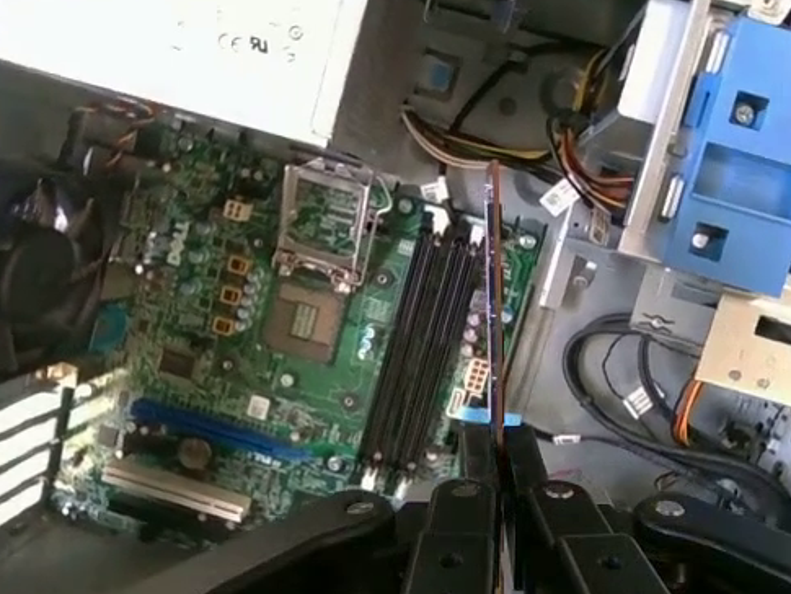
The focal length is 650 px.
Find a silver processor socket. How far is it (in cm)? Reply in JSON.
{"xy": [323, 320], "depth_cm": 37.3}
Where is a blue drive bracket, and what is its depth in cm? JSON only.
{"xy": [762, 149], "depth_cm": 20.4}
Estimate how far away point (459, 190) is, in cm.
37.1
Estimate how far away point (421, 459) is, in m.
0.377
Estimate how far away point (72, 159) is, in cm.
30.8
